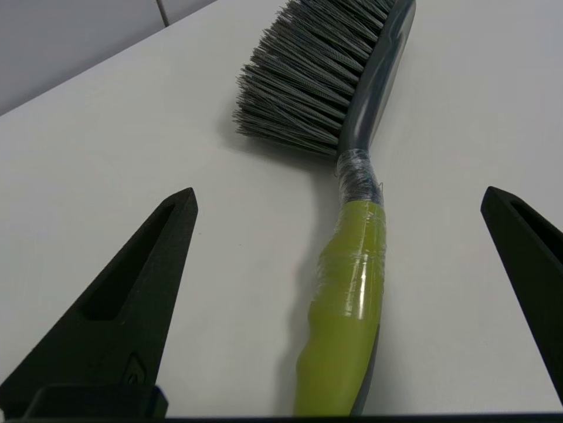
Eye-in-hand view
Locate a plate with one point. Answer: no plate in this image
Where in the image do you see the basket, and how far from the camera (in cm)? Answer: no basket in view
Give a pixel on the lime-green handle, and its distance along the optical axis in cm. Answer: (349,306), 14 cm
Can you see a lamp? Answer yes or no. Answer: no
